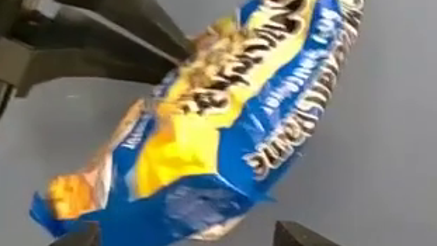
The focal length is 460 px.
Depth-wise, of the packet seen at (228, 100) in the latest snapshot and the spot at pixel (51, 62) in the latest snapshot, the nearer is the packet seen at (228, 100) in the latest snapshot.
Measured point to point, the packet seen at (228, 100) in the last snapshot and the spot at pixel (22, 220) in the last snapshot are 7 inches apart.
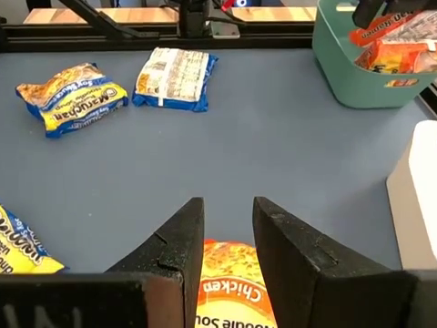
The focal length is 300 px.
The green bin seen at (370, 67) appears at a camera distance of 15 inches.
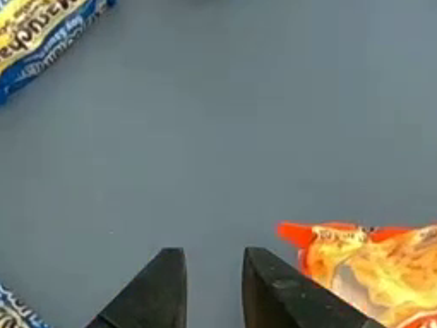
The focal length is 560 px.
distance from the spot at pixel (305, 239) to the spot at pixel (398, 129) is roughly 4 inches
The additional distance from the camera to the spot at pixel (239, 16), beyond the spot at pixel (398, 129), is 3 inches.
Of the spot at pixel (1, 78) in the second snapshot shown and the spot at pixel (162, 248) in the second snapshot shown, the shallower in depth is the spot at pixel (162, 248) in the second snapshot shown.
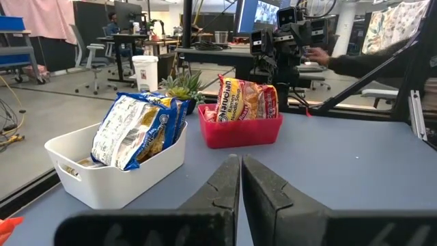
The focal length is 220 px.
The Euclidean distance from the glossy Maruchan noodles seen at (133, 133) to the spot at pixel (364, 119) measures 27 inches.
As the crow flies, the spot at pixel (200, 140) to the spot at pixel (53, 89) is 177 inches.
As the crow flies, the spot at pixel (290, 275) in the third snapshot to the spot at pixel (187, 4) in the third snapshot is 12 inches.
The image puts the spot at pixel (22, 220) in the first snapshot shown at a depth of 10 inches.
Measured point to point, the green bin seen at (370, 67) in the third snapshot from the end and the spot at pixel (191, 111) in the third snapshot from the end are 10 inches apart.
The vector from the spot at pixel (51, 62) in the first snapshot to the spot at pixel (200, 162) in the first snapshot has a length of 4 inches.
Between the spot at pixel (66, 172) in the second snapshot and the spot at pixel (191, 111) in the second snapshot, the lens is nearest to the spot at pixel (66, 172) in the second snapshot.
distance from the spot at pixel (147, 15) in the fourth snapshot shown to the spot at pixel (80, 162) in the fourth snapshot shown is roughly 196 inches
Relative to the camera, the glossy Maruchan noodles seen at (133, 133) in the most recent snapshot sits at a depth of 13 inches.
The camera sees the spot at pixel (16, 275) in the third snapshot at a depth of 11 inches.
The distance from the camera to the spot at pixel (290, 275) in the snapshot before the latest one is 4 inches.
